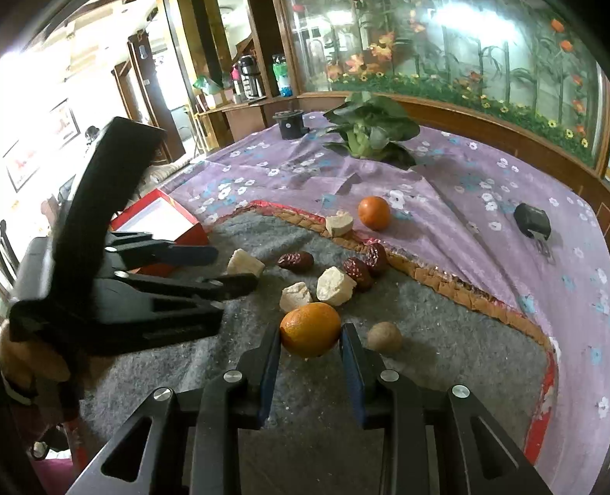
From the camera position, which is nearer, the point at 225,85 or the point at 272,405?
the point at 272,405

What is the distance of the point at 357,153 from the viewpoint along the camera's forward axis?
1.179 ft

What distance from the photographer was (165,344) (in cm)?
9.2

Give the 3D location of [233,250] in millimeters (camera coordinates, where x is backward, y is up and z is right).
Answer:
(-251, -2, -78)

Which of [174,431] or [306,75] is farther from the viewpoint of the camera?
[306,75]

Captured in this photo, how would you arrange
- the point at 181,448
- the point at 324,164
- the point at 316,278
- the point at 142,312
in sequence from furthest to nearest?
the point at 324,164 > the point at 316,278 > the point at 142,312 > the point at 181,448

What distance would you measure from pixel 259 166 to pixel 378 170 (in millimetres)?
218

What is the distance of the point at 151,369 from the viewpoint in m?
0.156

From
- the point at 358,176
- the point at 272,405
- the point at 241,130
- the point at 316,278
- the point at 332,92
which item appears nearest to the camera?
the point at 272,405

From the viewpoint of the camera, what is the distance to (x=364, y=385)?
68 mm

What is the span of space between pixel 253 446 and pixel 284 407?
35 millimetres

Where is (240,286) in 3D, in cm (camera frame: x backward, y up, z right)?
(-16.6, -2.8, -4.7)

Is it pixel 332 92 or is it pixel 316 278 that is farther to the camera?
pixel 332 92

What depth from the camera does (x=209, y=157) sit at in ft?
1.637

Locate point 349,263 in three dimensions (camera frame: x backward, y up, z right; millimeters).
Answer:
(-188, -12, 36)

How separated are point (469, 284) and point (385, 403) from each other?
0.156m

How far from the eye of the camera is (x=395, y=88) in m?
0.976

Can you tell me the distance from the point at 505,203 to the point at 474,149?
21.2 centimetres

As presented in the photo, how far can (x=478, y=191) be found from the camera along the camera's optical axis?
0.908 feet

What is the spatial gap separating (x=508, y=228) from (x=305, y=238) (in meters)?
0.251

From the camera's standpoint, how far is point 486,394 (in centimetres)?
10.3

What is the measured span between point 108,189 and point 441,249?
250mm

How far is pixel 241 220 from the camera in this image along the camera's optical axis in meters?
0.278
